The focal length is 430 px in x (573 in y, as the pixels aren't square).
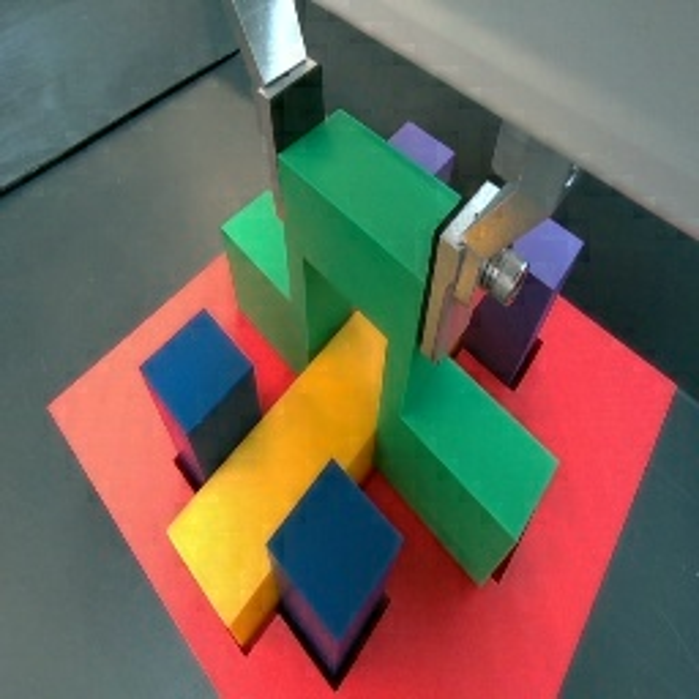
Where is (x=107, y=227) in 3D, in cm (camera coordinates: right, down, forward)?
(-18.7, -7.2, 33.7)

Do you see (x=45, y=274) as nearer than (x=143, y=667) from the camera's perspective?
No

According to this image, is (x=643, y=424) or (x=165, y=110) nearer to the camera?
(x=643, y=424)

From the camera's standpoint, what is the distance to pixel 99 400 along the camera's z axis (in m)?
0.210

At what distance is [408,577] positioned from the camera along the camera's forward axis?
0.178 m

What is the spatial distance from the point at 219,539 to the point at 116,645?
0.105m

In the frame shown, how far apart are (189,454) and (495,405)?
117mm

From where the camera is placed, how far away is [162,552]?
0.179 metres

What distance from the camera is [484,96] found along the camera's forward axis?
0.227ft

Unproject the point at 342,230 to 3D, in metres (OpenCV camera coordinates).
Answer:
(0.000, -0.027, 0.128)

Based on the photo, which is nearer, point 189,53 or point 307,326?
point 307,326

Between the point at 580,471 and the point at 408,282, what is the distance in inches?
5.50

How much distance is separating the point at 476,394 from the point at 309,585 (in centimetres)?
7.9

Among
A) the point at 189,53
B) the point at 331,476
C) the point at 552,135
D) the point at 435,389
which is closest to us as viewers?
the point at 552,135

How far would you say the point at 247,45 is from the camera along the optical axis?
0.124 m

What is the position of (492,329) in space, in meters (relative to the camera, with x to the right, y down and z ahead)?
(0.075, -0.007, 0.211)

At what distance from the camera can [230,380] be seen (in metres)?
0.153

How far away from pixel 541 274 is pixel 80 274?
0.311m

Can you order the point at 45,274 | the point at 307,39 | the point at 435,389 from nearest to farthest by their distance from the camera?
1. the point at 435,389
2. the point at 45,274
3. the point at 307,39

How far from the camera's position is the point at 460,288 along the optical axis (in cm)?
10.6

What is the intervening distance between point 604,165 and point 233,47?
473mm

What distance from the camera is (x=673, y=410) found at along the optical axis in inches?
11.05

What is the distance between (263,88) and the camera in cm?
12.8
